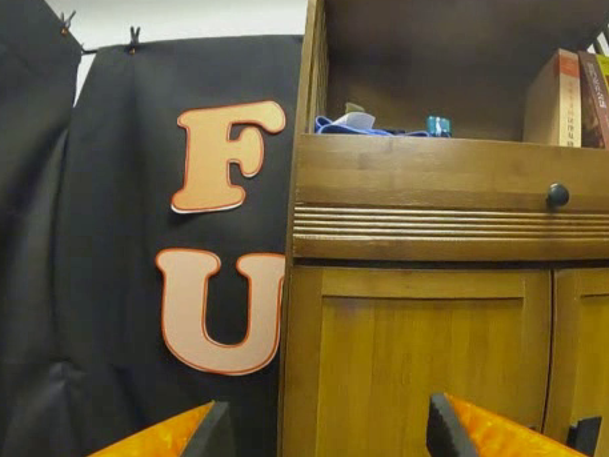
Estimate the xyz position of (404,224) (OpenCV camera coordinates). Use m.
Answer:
(0.101, -0.004, 0.421)

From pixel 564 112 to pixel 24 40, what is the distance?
1151 mm

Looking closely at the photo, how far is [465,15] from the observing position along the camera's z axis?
742 millimetres

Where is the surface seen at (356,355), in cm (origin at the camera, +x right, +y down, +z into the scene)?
(5.1, 14.4, 40.7)

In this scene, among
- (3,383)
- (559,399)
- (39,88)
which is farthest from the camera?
(39,88)

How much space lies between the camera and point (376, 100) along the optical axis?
2.854 ft

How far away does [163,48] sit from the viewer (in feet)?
3.688

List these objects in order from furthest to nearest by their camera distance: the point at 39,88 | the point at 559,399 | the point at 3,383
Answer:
the point at 39,88 → the point at 3,383 → the point at 559,399

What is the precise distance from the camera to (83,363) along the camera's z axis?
0.874 metres

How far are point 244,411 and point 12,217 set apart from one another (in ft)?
2.345

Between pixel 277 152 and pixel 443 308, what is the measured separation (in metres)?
0.694

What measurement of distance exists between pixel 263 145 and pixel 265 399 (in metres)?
0.677

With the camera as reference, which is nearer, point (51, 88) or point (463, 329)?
point (463, 329)

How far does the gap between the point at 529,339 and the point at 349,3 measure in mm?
759

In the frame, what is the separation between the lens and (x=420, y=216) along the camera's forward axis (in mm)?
421

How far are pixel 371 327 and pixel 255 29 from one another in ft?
3.659

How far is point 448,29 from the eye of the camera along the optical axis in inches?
31.38

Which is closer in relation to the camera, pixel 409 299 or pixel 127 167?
pixel 409 299

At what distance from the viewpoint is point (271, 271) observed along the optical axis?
3.098 feet

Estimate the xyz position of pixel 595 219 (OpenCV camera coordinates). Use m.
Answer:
(0.333, -0.008, 0.408)

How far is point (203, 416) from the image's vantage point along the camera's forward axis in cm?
13.8

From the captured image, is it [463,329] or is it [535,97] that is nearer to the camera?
[463,329]

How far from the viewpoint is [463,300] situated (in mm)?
408
